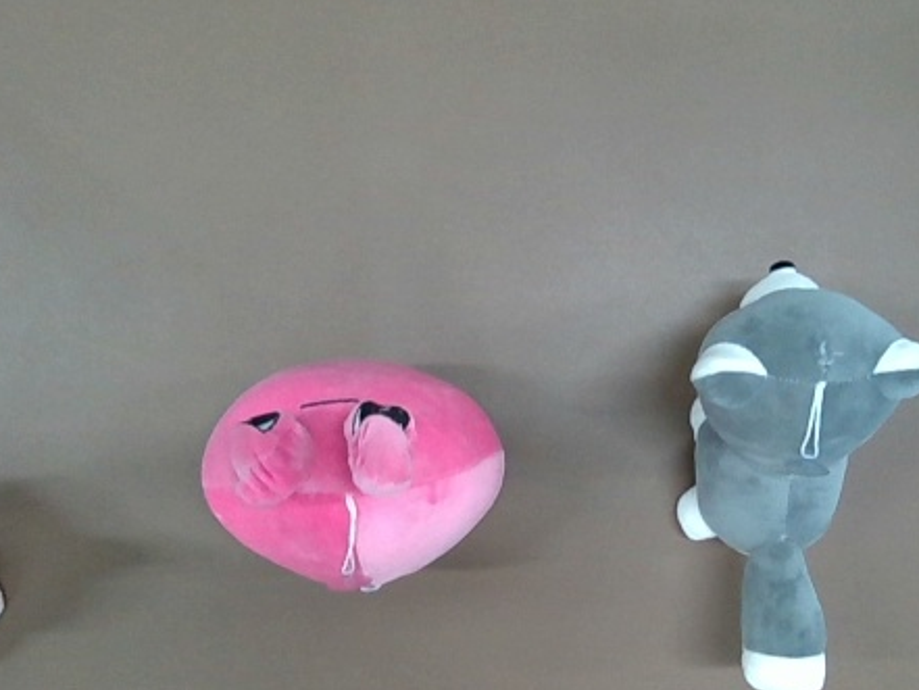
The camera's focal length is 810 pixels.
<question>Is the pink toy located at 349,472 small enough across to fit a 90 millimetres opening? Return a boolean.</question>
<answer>false</answer>
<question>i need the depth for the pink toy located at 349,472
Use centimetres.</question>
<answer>about 44.2 centimetres</answer>
